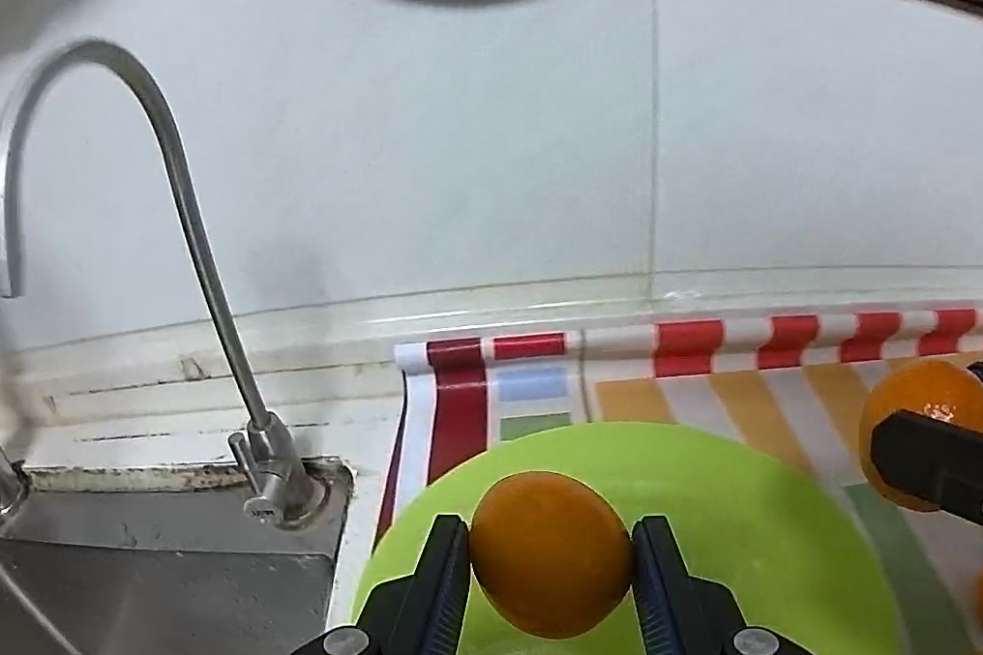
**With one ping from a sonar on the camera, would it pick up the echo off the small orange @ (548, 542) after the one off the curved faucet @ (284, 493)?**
No.

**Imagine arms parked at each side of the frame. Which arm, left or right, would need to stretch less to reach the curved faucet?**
Left.

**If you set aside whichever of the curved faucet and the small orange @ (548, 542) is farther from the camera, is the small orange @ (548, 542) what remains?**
Yes.

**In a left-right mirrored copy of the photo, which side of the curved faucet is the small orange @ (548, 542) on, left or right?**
Left.

